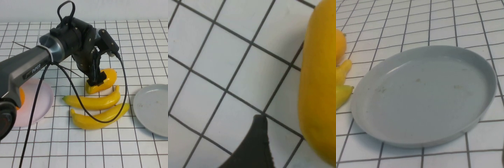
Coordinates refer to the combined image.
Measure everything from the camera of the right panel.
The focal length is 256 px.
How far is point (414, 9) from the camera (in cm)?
57.6
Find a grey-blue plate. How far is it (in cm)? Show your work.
Location: (423, 96)
Edges: (352, 113), (496, 80)
Size in pixels = sqrt((496 - 352)**2 + (113 - 80)**2) = 148 px
Physical size ~ 19.1 cm
Distance from the camera = focal length * physical size / size in pixels = 256 * 19.1 / 148 = 33.0 cm
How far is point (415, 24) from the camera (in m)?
0.52
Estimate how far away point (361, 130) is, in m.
0.33
